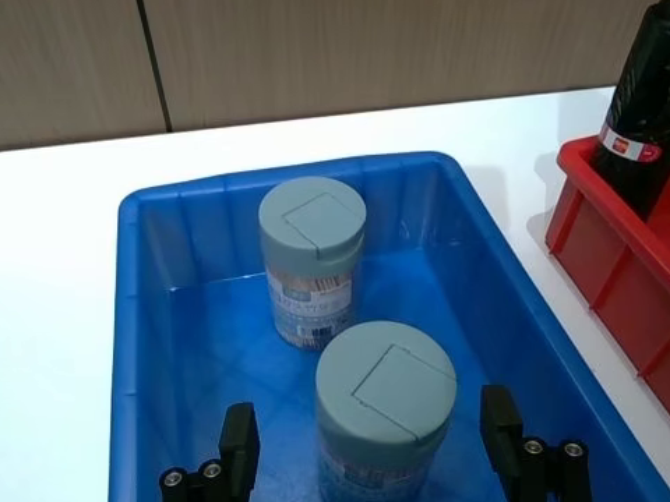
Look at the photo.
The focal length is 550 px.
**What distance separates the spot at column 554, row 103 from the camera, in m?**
0.485 meters

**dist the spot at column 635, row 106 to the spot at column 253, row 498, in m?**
0.252 meters

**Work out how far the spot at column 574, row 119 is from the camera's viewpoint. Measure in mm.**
467 millimeters

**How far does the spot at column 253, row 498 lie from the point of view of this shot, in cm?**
23.8 centimeters

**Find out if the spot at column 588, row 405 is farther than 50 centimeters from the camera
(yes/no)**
No

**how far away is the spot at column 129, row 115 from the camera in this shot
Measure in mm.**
414 millimeters

